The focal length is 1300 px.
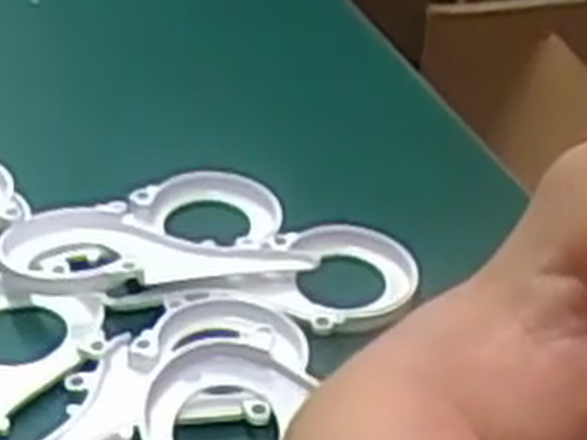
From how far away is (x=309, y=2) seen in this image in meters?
0.783

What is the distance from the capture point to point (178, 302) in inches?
15.61

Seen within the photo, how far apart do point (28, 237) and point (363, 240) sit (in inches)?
4.21

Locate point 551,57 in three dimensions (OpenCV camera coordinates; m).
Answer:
(0.151, -0.095, 0.757)

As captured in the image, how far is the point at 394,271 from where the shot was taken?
1.379 feet

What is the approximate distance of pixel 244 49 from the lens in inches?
32.39

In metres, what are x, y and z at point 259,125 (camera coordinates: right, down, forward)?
(-0.023, -0.068, 0.938)

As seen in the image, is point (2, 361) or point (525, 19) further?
point (525, 19)

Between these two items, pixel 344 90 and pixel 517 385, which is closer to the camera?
pixel 517 385

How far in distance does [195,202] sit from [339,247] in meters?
0.055

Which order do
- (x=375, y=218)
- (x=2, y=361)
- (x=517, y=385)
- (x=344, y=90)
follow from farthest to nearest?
(x=375, y=218), (x=344, y=90), (x=2, y=361), (x=517, y=385)

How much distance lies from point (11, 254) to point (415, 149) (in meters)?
0.656

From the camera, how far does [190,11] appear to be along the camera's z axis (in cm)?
76.8

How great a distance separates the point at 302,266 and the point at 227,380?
0.062 meters

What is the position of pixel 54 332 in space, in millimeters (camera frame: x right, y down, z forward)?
(-73, 34, 401)

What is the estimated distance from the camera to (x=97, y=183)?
3.165 ft

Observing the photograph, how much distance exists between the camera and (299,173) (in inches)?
39.93

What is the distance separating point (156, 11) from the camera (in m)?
0.766

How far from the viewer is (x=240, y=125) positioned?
0.934m

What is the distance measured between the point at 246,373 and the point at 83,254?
0.273 ft

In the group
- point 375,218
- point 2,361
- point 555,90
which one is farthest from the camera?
point 375,218
